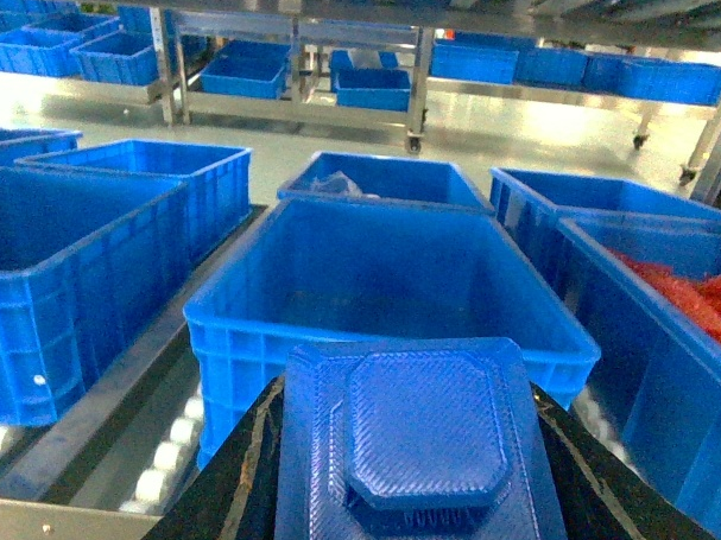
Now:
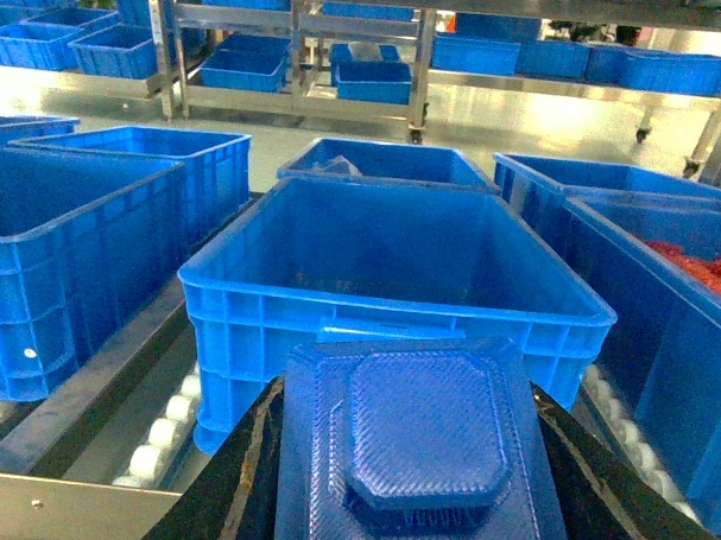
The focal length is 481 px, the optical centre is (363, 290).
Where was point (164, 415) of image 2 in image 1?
[168, 439]
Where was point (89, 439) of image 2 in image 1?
[96, 463]
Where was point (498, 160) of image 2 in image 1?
[494, 175]
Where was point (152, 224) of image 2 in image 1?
[155, 246]
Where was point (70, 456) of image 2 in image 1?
[79, 481]
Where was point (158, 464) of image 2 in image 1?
[163, 488]
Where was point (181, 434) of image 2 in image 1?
[184, 458]
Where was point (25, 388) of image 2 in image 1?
[34, 413]
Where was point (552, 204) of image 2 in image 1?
[546, 224]
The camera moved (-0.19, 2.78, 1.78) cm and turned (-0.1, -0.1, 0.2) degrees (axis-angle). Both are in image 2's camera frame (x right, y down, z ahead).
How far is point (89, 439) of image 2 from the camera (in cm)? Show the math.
Match in image 1: (96, 463)
Lens distortion: small
Without the rotation = (96, 463) rotated by (0.1, 0.1, -0.2) degrees = (98, 463)
Shift in y = 463 - 439 = 24 px
Pixels from centre = 463 - 290 = 173 px
Depth = (focal length × move down - pixels from centre × move ahead) / shift = (481 × 2.78 - 173 × 1.78) / 24 = (1337.18 - 307.94) / 24 = 1029.24 / 24 = 42.9 cm
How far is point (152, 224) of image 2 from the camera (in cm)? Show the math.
Match in image 1: (155, 246)
Lens distortion: small
Without the rotation = (155, 246) rotated by (0.1, 0.1, -0.2) degrees = (156, 246)
Shift in y = 246 - 224 = 22 px
Pixels from centre = 246 - 290 = -44 px
Depth = (focal length × move down - pixels from centre × move ahead) / shift = (481 × 2.78 - (-44) × 1.78) / 22 = (1337.18 - (-78.32)) / 22 = 1415.5 / 22 = 64.3 cm
